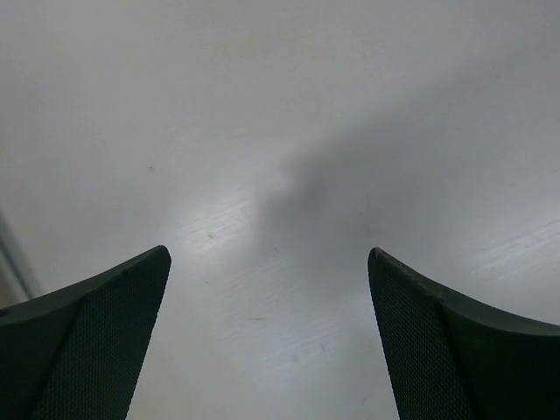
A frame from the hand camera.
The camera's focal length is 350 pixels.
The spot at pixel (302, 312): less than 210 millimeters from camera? No
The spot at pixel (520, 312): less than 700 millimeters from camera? Yes
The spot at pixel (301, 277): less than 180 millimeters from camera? No
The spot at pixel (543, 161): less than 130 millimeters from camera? No
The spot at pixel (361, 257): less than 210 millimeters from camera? No
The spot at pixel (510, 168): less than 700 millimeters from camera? Yes
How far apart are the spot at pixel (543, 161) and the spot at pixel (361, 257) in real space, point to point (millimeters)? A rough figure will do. 178 millimeters
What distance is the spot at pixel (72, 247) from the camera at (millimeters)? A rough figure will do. 331 millimeters
